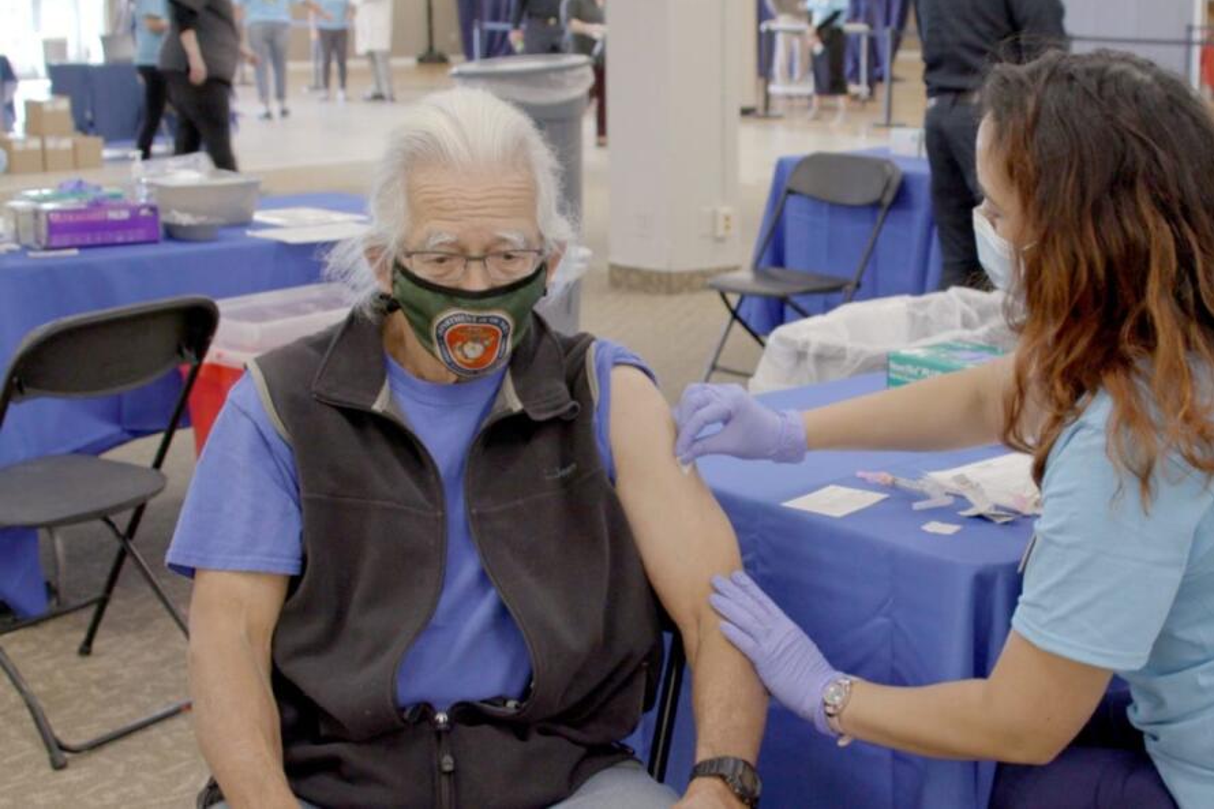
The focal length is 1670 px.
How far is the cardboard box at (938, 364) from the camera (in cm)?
230.5
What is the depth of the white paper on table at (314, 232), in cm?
401.6
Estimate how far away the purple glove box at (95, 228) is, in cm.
370.9
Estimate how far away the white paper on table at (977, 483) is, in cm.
192.1
